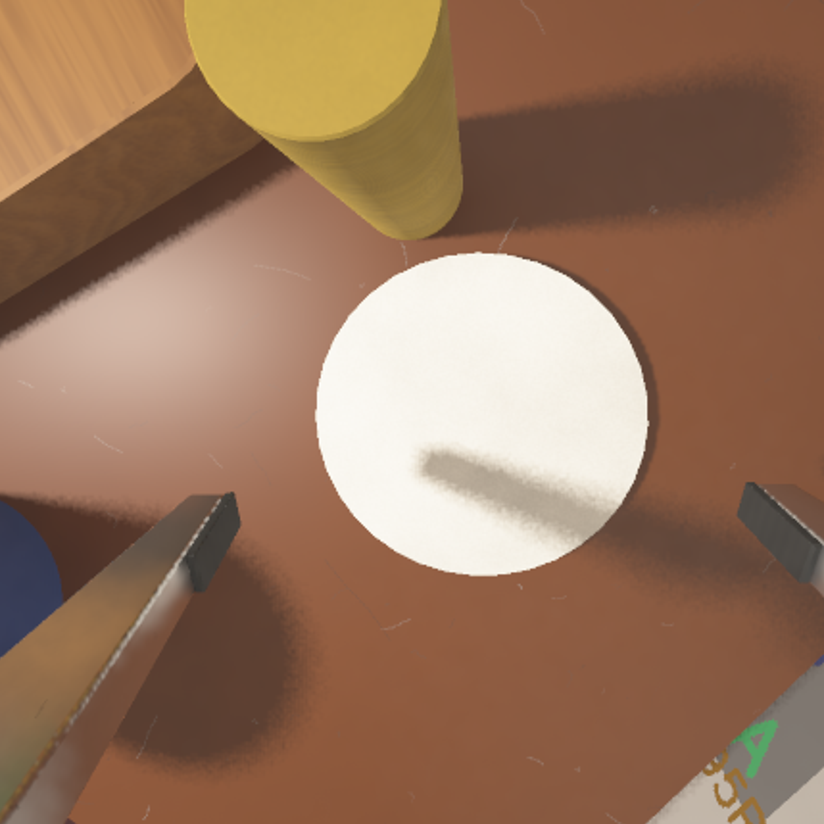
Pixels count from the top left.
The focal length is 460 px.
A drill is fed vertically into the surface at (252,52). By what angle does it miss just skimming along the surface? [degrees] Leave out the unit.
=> 90
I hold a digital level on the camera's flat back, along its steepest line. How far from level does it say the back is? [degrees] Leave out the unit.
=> 15
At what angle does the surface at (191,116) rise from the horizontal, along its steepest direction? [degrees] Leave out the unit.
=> 90
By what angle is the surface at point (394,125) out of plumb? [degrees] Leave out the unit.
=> 0
